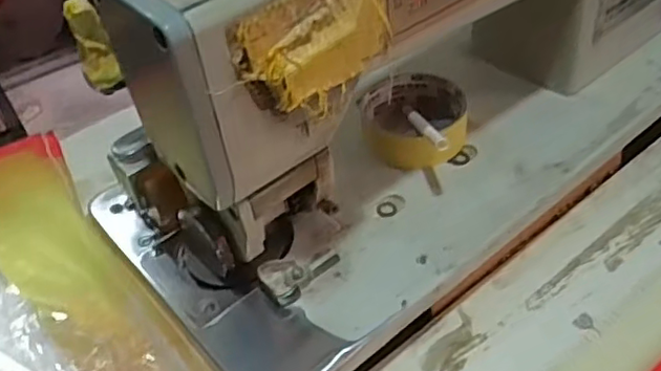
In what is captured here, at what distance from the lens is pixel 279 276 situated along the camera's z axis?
426mm

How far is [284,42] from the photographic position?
312 mm

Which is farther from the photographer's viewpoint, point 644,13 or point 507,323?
point 644,13

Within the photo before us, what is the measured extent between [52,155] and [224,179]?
33.6 cm

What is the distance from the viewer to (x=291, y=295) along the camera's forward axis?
41.0 cm

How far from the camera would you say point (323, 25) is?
0.319m

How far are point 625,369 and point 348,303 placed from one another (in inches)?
6.95

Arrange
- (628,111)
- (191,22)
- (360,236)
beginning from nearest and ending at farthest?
(191,22), (360,236), (628,111)

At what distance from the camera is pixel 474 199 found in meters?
0.464

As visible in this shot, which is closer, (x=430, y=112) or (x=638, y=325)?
(x=638, y=325)

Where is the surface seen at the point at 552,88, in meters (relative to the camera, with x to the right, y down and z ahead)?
(0.180, -0.079, 0.536)

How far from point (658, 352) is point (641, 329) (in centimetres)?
1.7

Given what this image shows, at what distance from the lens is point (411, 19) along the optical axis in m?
0.369

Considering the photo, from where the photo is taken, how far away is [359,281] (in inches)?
16.56

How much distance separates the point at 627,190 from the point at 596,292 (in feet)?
0.381

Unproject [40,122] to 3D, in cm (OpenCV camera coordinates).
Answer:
(-84.9, -18.6, 193.5)

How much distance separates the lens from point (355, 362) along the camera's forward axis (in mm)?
389

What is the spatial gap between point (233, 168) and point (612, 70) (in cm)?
36.1

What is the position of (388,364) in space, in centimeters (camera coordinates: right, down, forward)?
(3.8, 11.7, 43.1)

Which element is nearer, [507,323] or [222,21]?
[222,21]

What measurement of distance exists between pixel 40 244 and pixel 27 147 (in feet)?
0.536

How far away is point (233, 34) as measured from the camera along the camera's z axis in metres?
0.297

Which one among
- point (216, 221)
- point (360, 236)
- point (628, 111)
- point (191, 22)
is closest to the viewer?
point (191, 22)
